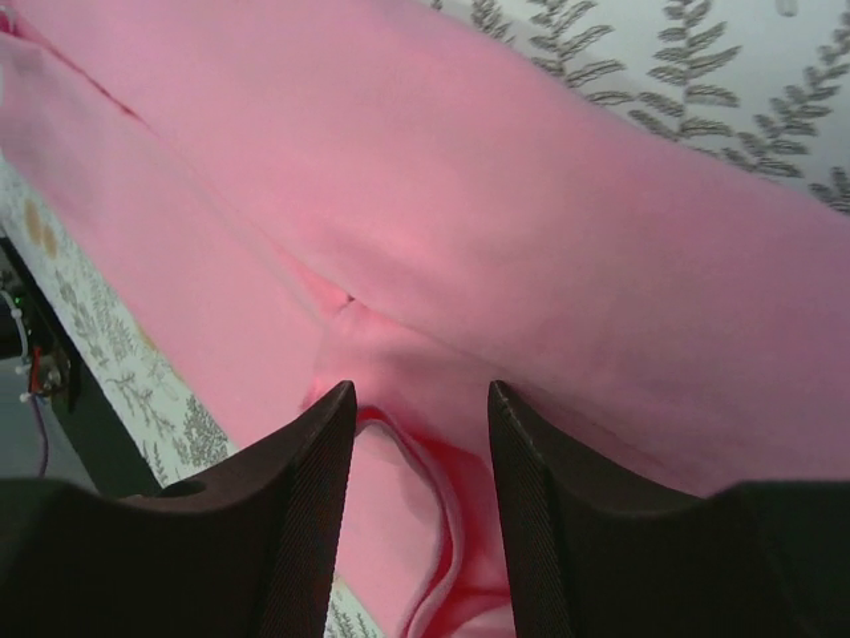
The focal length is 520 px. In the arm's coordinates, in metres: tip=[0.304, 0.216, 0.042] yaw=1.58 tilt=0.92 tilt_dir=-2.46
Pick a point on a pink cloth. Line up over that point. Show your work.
Pink cloth: at (255, 162)
Spot straight below the gripper: (446, 382)
Error right in the picture ~ -0.104 m
Error up in the picture ~ 0.070 m
Picture right, in the arm's axes = (cos(yaw), sin(yaw)) = (cos(1.58), sin(1.58)) = (-0.009, 1.000)
Picture up, in the arm's axes = (-sin(yaw), cos(yaw)) = (-1.000, -0.009)
Move = error right * picture right + error up * picture up = -0.104 * (-0.009, 1.000) + 0.070 * (-1.000, -0.009) = (-0.069, -0.105) m
New position = tip + move = (0.304, 0.216) + (-0.069, -0.105) = (0.235, 0.111) m
Distance to move = sqrt((-0.069)**2 + (-0.105)**2) = 0.126 m
Lined up before moving (within 0.02 m)? 0.126 >= 0.02, so no
